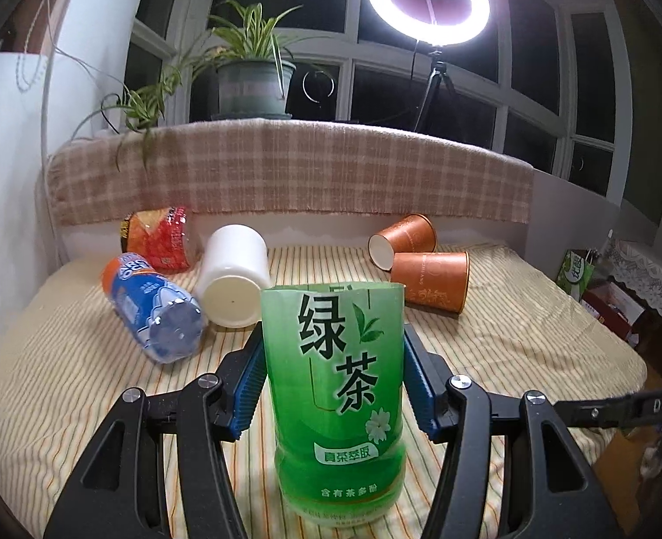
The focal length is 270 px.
- As seen in the photo, which lies farther from the camera: the spot at pixel [456, 191] or the spot at pixel [341, 445]?
- The spot at pixel [456, 191] is farther.
- How far is the spot at pixel [254, 104] located from the spot at pixel [248, 361] in cm?
- I'd say 41.6 cm.
- Note to self: check how much farther the spot at pixel [254, 104] is from the camera than the spot at pixel [152, 194]. (in cm)
- About 5.4 cm further away.
- What depth would a depth sensor at the camera report for the spot at pixel [414, 430] in cm?
- The depth is 16.6 cm.
- Next: depth of the spot at pixel [514, 337] minus depth of the spot at pixel [248, 361]. (in cm)
- Estimated 16.0 cm.
